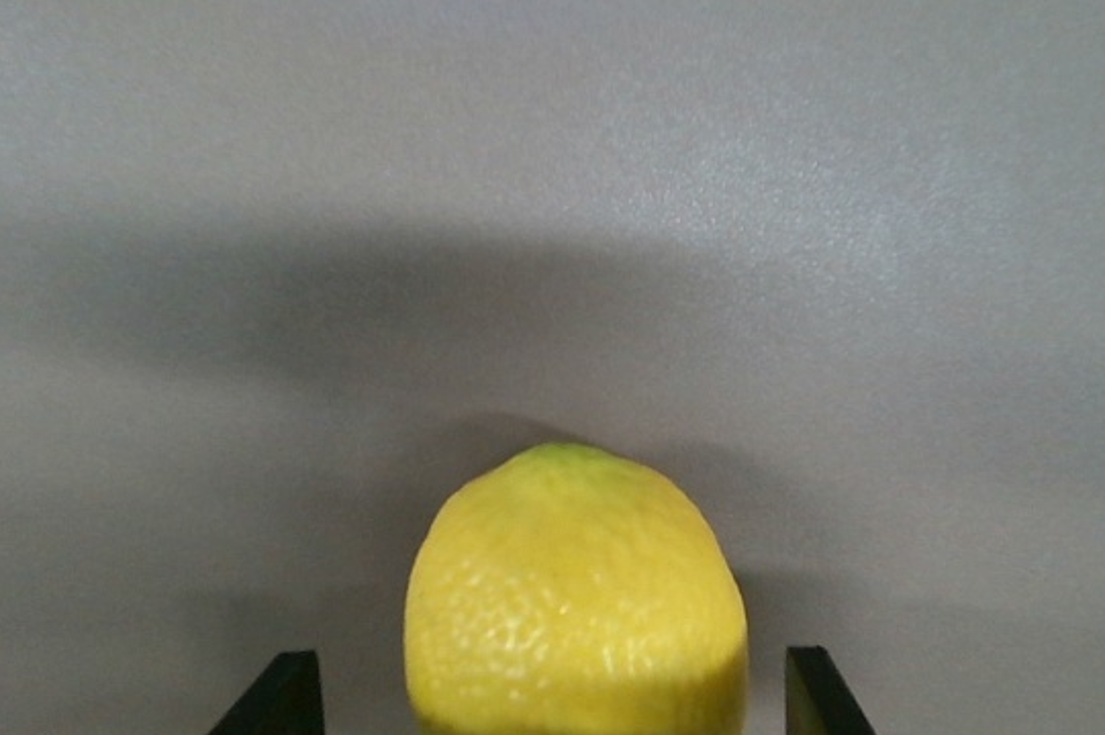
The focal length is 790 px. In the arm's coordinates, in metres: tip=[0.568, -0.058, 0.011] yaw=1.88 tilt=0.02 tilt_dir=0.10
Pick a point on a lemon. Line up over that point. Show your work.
Lemon: pixel (572, 640)
Where the gripper would land: (555, 660)
Offset right in the picture ~ 0.006 m
Offset up in the picture ~ 0.025 m
Picture right, in the arm's axes = (cos(yaw), sin(yaw)) = (cos(1.88), sin(1.88)) = (-0.304, 0.953)
Picture up, in the arm's axes = (-sin(yaw), cos(yaw)) = (-0.953, -0.304)
Move = offset right * picture right + offset up * picture up = 0.006 * (-0.304, 0.953) + 0.025 * (-0.953, -0.304) = (-0.026, -0.002) m
Target = tip + move = (0.568, -0.058) + (-0.026, -0.002) = (0.542, -0.060) m
Distance to move = sqrt((-0.026)**2 + (-0.002)**2) = 0.026 m
Lined up to begin with (within 0.02 m)? 0.026 >= 0.02, so no
